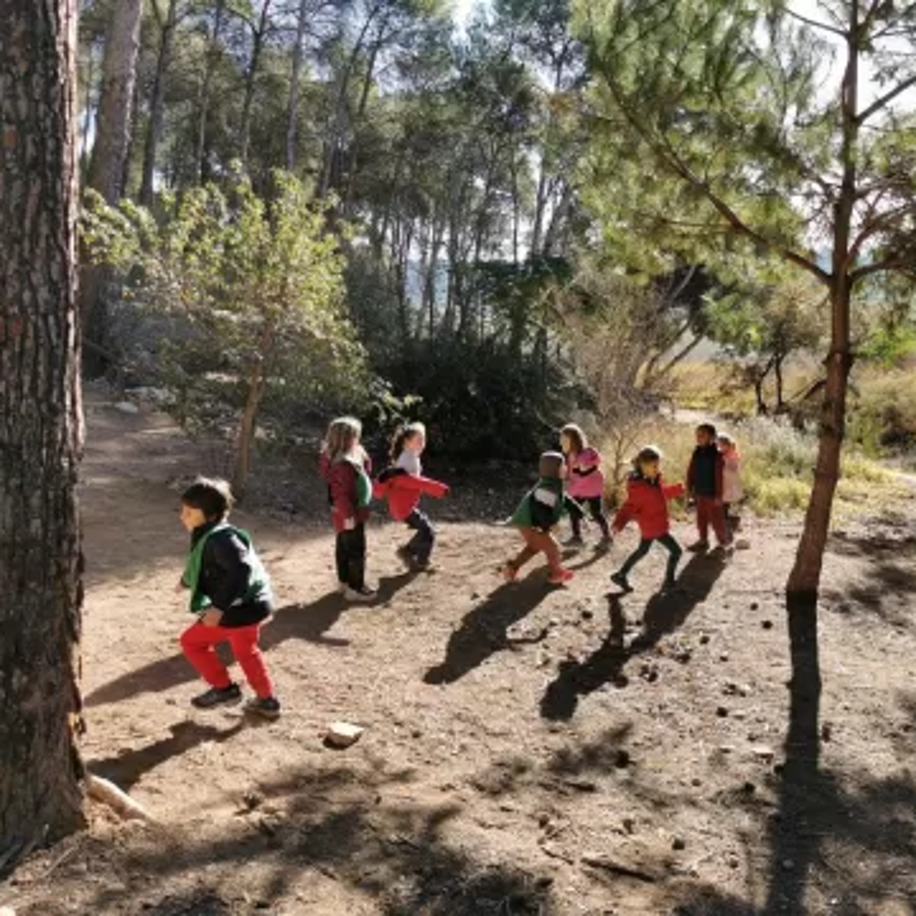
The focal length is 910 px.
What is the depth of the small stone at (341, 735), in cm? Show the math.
Opposite edges: (324, 734), (362, 734)
True size ≈ 16.8 cm
Apparent size = 362 − 324 = 38 px
Distance from the camera = focal length × true size ÷ apparent size = 910 × 16.8 ÷ 38 = 402.3 cm
